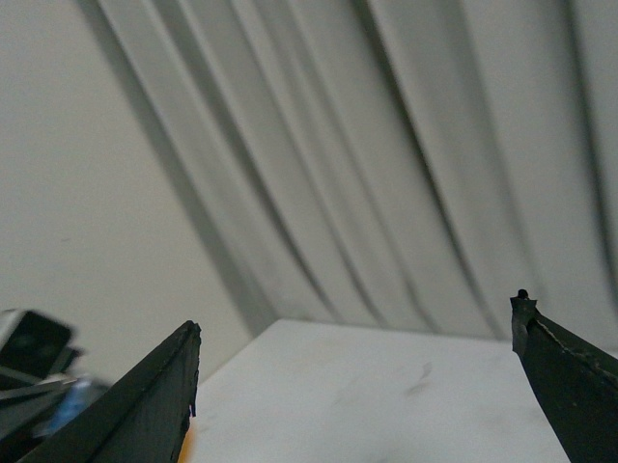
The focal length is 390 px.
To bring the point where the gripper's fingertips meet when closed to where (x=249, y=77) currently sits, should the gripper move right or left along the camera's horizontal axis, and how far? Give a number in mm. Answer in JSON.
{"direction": "left", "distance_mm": 99}

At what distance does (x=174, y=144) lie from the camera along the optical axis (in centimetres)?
82.7

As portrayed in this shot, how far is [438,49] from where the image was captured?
0.397 metres

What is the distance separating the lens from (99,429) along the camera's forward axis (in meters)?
0.064

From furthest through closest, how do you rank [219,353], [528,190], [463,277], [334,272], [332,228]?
1. [219,353]
2. [334,272]
3. [332,228]
4. [463,277]
5. [528,190]

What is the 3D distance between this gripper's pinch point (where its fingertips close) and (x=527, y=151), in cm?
37.7

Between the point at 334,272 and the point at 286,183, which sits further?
the point at 334,272

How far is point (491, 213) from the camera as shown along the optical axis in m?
0.469

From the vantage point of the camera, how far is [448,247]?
53.6 cm

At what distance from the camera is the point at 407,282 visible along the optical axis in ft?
2.086

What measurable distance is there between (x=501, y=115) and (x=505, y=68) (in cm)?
4.5

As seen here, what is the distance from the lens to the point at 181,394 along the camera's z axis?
0.284 ft

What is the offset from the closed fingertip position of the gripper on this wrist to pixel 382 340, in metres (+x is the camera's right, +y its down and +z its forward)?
(0.130, 0.176, 0.626)

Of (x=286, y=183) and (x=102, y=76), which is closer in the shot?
(x=286, y=183)

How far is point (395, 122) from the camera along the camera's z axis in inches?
18.92

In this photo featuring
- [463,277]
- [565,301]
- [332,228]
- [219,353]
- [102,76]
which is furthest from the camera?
[219,353]

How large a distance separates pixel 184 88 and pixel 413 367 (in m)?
0.633

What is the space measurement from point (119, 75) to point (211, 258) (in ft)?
1.453

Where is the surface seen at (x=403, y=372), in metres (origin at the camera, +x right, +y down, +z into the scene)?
(0.151, 0.221, 0.620)

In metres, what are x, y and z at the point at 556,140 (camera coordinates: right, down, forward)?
(0.241, -0.094, 0.371)

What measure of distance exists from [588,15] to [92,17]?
34.10 inches

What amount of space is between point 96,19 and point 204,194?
16.41 inches

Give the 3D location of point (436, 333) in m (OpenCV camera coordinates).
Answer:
(0.222, 0.170, 0.669)

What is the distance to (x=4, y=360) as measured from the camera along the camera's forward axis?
0.822 ft

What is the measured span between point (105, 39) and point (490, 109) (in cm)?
78.6

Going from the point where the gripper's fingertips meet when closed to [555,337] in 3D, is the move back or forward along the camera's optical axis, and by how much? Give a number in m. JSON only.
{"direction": "back", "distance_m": 0.017}

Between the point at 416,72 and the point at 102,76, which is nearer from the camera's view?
the point at 416,72
